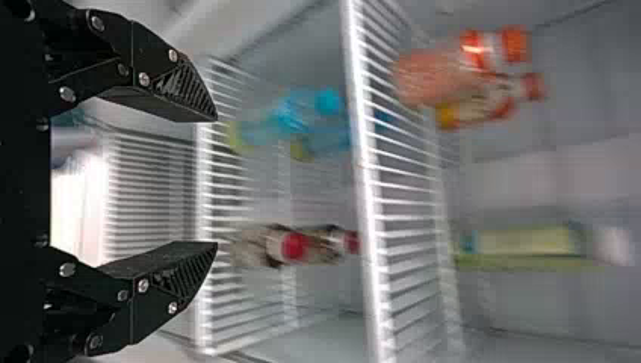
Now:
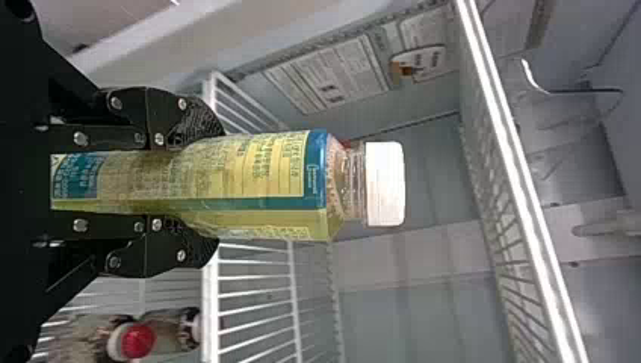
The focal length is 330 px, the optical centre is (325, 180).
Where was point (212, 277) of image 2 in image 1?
[365, 181]
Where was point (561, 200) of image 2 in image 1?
out of view
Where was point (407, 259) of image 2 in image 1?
[569, 178]
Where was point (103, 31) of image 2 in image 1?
out of view
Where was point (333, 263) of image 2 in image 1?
[472, 185]
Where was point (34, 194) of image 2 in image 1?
on the gripper
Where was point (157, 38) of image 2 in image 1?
out of view
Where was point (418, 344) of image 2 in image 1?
[580, 273]
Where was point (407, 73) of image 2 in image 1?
out of view
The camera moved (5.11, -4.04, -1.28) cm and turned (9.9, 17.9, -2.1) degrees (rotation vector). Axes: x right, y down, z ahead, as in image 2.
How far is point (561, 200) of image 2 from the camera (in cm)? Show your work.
Match in image 1: out of view, so can't triangulate
Depth by eye ≈ 51.1 cm
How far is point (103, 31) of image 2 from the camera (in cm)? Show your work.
Match in image 1: out of view, so can't triangulate
Depth by eye ≈ 124.9 cm
